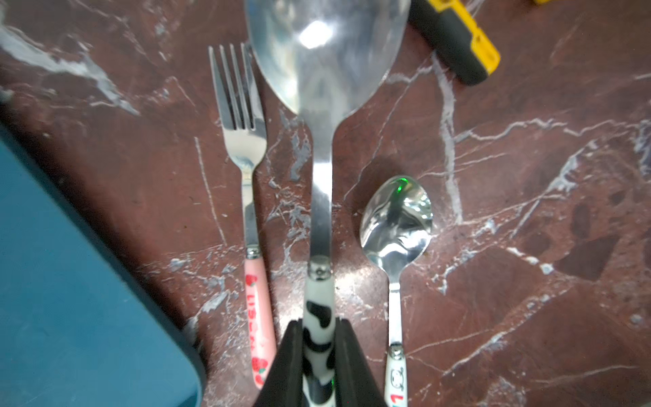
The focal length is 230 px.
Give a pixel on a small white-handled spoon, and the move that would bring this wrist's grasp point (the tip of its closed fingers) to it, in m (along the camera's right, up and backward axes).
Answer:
(396, 218), offset (0.035, 0.043, -0.014)

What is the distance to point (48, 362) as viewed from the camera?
15.3 cm

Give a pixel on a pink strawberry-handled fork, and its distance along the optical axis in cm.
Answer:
(246, 148), 12.6 cm

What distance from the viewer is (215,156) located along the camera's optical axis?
0.130m

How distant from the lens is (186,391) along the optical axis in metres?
0.152

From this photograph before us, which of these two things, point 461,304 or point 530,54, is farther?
point 461,304

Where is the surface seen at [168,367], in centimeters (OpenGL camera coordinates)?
(-10.0, -10.2, -15.0)

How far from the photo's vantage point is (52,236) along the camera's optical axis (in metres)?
0.138

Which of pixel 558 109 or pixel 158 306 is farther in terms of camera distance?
pixel 158 306

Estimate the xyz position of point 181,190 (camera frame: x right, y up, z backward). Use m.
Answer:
(-0.082, 0.005, -0.134)

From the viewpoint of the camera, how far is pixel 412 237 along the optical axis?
0.112 metres

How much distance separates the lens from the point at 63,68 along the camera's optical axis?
0.126 m

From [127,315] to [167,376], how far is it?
1.81 inches

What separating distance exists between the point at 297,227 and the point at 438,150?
0.284 feet

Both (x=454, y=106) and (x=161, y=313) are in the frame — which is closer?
(x=454, y=106)

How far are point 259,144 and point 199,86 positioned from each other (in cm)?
4.3

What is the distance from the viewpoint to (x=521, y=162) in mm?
119

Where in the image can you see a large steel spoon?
(321,140)

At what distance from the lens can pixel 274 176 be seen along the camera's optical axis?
12.9cm

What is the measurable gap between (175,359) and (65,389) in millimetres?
84
